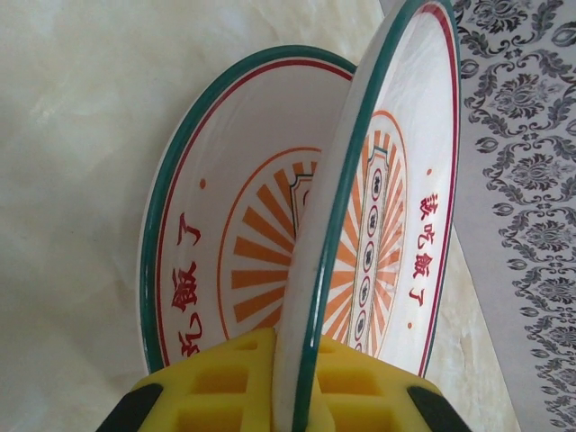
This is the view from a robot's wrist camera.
Operator: Estimate the distance between the camera and the matching plate located at x=226, y=234. Reply in plain English.
Robot: The depth of the matching plate located at x=226, y=234 is 0.136 m.
Operator: For this image, is the camera closer to the round white plate located at x=400, y=180 or not, when compared with the spot at pixel x=355, y=304? (Y/N)
Robot: N
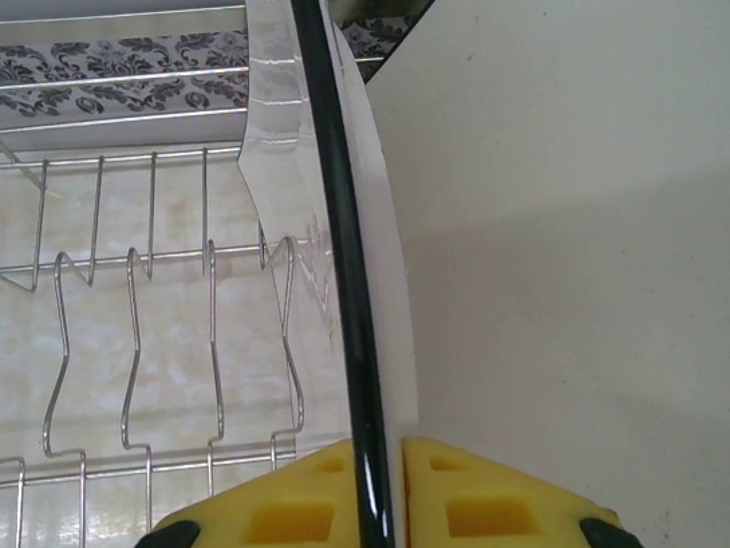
Operator: Estimate the distance between the camera and the spot at pixel x=169, y=304. Reply in plain English.
Robot: The depth of the spot at pixel x=169, y=304 is 0.307 m.
Operator: For this image, is the camera closer to the spot at pixel x=350, y=314 or not, when compared with the spot at pixel x=149, y=318? (Y/N)
Robot: Y
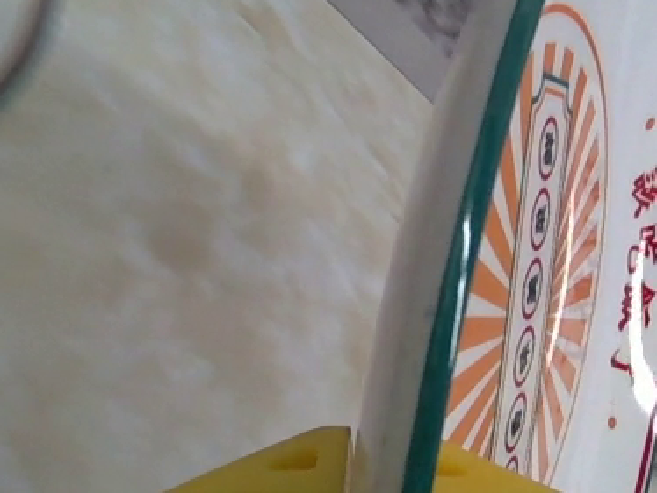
Operator: Estimate the distance between the camera and the spot at pixel x=46, y=476. Reply in plain English.
Robot: The depth of the spot at pixel x=46, y=476 is 0.251 m.
Operator: For this image, is the camera closer to the spot at pixel x=85, y=474 or not, when compared with the spot at pixel x=605, y=492? (Y/N)
Robot: N
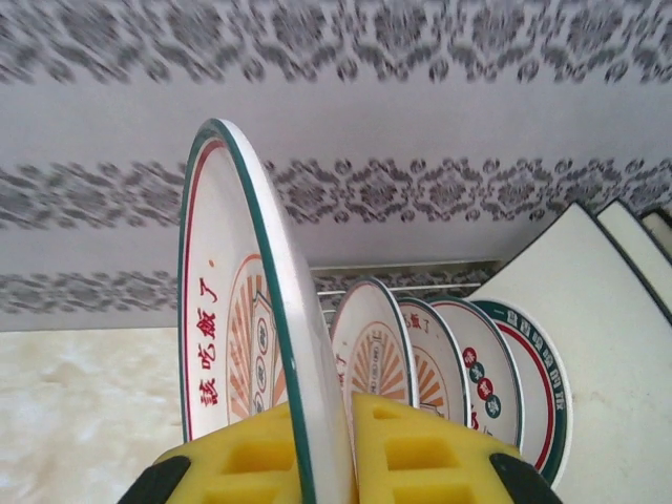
Operator: Estimate the distance between the camera and the round teal-rimmed plate located at x=244, y=305. Reply in plain English.
Robot: The depth of the round teal-rimmed plate located at x=244, y=305 is 0.174 m.
Operator: For this image, is the camera closer to the spot at pixel x=266, y=133 or not, when compared with the spot at pixel x=365, y=204? (Y/N)
Robot: Y
